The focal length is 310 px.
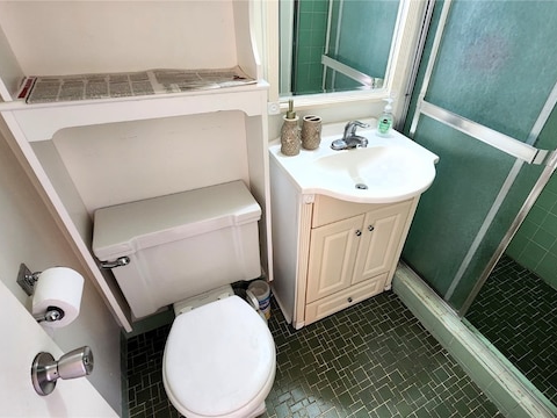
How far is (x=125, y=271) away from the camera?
1155 millimetres

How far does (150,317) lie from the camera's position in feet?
5.04

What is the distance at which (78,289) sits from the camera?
65 cm

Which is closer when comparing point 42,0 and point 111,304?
point 42,0

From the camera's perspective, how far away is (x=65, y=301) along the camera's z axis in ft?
2.00

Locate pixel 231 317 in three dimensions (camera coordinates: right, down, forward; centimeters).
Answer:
(-16, 39, 114)

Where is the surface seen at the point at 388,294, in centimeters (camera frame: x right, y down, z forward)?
(63, 48, 170)

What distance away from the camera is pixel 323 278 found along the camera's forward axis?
4.50 feet

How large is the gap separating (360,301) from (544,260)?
3.60 ft

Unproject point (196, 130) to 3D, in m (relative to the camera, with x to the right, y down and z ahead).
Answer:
(-0.30, -0.29, 1.21)

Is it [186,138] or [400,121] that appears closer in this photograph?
[186,138]

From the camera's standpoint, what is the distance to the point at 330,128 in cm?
138

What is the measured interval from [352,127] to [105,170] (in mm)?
945

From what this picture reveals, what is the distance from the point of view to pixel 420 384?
1316mm

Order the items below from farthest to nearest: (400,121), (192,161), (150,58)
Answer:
1. (400,121)
2. (192,161)
3. (150,58)

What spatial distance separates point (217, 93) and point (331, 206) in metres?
0.53

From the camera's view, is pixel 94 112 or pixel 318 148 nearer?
pixel 94 112

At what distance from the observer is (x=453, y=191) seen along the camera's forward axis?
4.25 ft

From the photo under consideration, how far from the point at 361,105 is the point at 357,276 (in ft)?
2.68

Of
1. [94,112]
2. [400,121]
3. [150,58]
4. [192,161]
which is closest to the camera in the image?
[94,112]

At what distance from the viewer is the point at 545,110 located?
0.89m

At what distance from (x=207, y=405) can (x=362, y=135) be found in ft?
3.91

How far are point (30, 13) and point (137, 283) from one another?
85 cm
